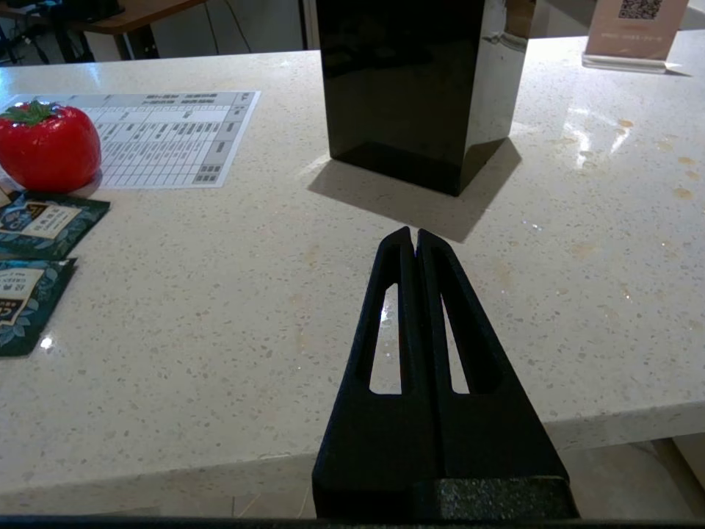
[request] How much farther than the surface at (629, 405) is the surface at (2, 334) from the camera? In mm, please. Use a full sentence.
[reply] Relative to the surface at (629, 405), the surface at (2, 334) is further back by 62mm.
[request] What's the range from the camera to the surface at (540, 361)? In mm, please. Use a full sentence.
[reply] From where the picture was taken, the surface at (540, 361) is about 279mm away.
[request] The surface at (165, 494) is how far from the camera? In mm, please. Use a full sentence.
[reply] The surface at (165, 494) is at a depth of 251mm.
